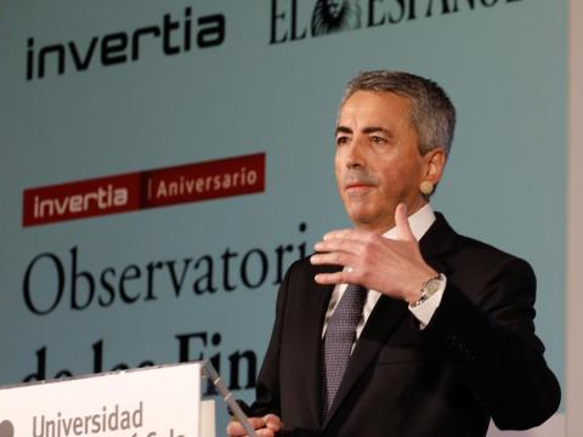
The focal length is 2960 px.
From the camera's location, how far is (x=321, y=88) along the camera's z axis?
928cm

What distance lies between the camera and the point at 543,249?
8033 mm

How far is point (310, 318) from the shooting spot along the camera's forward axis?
5.91 meters

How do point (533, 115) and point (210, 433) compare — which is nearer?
point (210, 433)

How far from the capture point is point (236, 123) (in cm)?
968

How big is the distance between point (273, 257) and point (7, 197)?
168 centimetres

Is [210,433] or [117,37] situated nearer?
[210,433]

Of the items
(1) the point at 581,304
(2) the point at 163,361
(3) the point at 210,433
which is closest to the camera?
(3) the point at 210,433

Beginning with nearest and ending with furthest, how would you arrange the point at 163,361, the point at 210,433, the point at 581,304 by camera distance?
1. the point at 210,433
2. the point at 581,304
3. the point at 163,361

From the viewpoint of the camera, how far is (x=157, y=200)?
9.93 meters

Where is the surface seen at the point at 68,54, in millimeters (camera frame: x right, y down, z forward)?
(-796, -588, 10585)

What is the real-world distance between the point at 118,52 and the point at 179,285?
102 centimetres

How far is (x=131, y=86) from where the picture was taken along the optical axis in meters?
10.3

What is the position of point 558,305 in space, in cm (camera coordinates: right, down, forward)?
(71, 23, 788)

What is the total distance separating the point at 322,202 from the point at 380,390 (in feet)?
11.8

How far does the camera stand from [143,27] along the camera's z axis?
33.6ft

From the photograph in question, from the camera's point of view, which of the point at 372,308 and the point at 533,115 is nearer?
the point at 372,308

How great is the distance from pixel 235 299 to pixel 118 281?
2.31 feet

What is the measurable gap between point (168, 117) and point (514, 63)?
1.94m

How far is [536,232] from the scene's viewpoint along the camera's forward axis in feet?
26.5

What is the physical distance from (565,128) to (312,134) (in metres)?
1.34

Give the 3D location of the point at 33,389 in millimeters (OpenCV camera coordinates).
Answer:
(-473, 313, 5429)

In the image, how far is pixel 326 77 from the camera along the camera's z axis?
9266 mm
